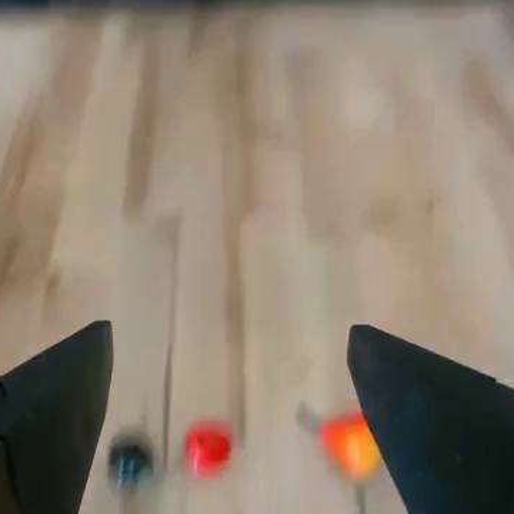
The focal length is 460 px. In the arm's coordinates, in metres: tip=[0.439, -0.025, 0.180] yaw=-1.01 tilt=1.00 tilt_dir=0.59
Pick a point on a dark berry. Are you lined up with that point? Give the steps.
Dark berry: pixel (132, 460)
Spot straight below the gripper: (222, 489)
Gap right in the image ≈ -0.046 m
Gap up in the image ≈ 0.010 m
Image right, in the arm's axes = (cos(yaw), sin(yaw)) = (cos(-1.01), sin(-1.01)) = (0.532, -0.847)
Image up, in the arm's axes = (-sin(yaw), cos(yaw)) = (0.847, 0.532)
Move = gap right × image right + gap up × image up = -0.046 × (0.532, -0.847) + 0.010 × (0.847, 0.532) = (-0.016, 0.044) m
New position = tip + move = (0.439, -0.025) + (-0.016, 0.044) = (0.423, 0.019) m
Distance to move = √((-0.016)² + 0.044²) = 0.047 m
Lined up (within 0.02 m)? 0.047 ≥ 0.02, so no
